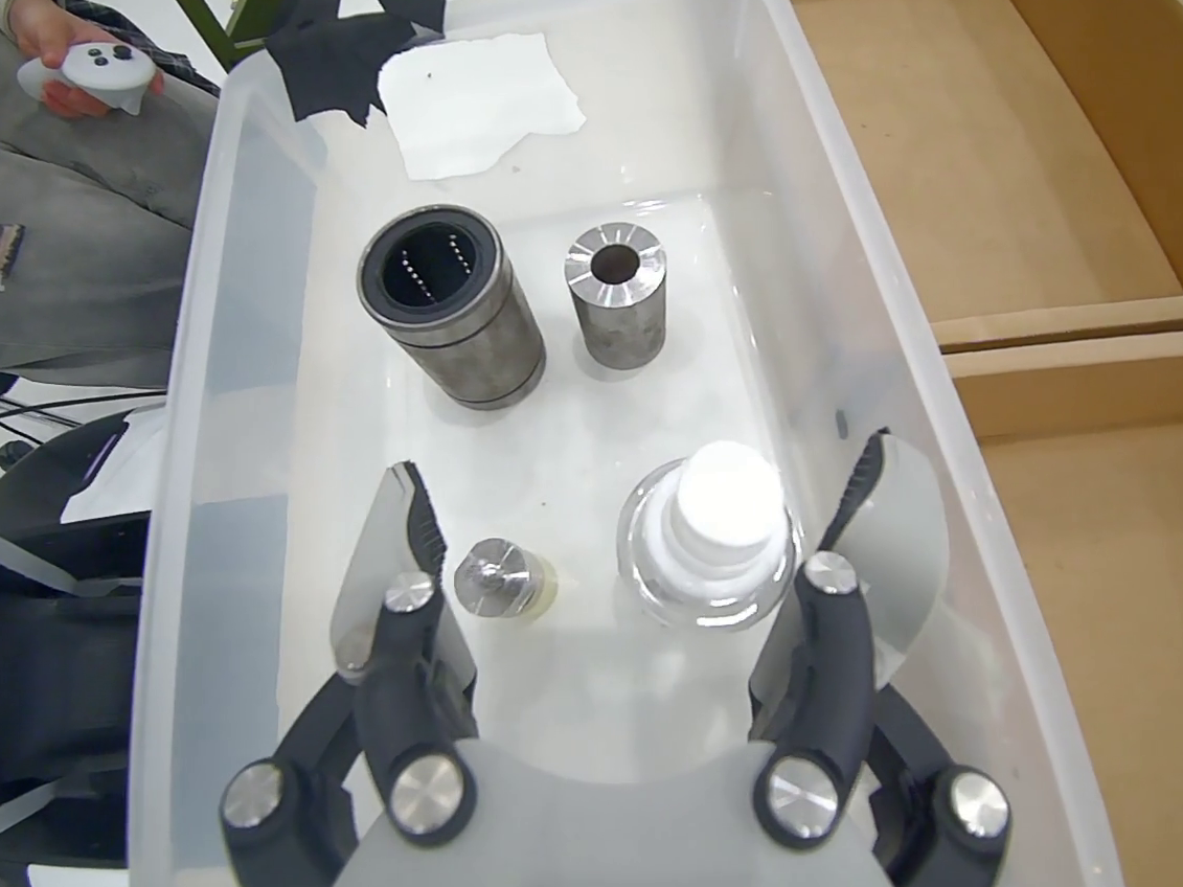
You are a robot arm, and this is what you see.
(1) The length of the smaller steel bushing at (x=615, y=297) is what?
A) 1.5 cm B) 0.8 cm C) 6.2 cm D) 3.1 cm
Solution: C)
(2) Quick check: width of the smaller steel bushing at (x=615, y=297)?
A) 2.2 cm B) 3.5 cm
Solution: B)
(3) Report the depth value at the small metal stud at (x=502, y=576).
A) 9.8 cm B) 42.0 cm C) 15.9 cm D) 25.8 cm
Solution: C)
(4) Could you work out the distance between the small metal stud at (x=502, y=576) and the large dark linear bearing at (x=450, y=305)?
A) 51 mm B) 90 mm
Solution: B)
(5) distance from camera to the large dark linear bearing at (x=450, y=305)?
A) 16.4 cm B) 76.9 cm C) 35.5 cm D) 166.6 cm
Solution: A)
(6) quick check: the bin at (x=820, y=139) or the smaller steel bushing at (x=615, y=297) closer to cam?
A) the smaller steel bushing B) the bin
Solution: B)
